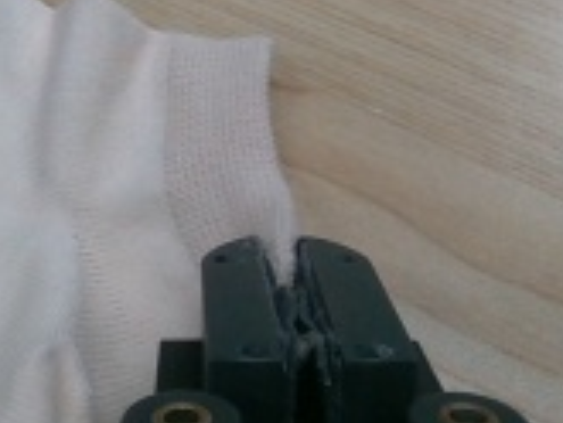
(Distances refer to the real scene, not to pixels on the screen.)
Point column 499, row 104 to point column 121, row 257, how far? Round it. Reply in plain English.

Looks like 8 cm.

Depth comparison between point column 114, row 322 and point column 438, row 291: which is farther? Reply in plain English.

The more distant is point column 438, row 291.

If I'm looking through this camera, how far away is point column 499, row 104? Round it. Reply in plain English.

Around 14 cm.

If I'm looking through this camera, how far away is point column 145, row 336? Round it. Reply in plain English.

Close to 9 cm.

